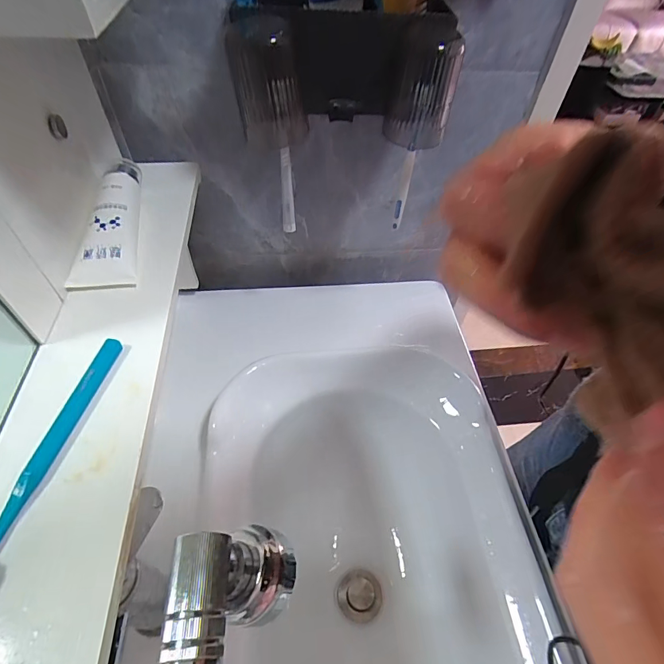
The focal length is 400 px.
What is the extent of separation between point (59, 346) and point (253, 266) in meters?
0.419

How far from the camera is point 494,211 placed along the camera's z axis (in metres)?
0.122

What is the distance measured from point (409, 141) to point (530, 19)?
221 mm

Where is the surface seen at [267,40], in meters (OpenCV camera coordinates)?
(-0.054, -0.244, 0.335)

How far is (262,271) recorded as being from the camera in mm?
730

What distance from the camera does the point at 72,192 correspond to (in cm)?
39.9

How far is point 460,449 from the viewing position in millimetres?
548

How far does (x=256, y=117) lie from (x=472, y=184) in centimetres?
37.5

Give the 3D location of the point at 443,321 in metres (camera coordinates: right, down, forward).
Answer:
(0.197, -0.017, 0.707)

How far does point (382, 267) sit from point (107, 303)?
0.494 metres

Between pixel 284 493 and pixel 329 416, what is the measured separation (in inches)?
4.66

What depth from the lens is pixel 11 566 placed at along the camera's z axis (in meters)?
0.236

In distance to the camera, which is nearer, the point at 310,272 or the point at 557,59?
the point at 557,59

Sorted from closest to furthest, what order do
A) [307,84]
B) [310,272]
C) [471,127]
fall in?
[307,84] → [471,127] → [310,272]

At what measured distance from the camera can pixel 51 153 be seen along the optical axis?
36.1 centimetres

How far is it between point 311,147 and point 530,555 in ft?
1.916

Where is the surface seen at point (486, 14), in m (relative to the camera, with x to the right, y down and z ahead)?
(0.178, -0.364, 0.454)

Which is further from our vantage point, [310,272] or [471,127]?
[310,272]

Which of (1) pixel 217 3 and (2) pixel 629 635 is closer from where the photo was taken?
(2) pixel 629 635

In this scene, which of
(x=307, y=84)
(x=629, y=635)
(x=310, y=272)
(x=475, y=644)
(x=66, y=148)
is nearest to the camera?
(x=629, y=635)

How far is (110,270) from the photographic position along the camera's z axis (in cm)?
36.8

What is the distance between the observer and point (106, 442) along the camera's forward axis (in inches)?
11.13

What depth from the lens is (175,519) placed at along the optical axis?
48.9 centimetres
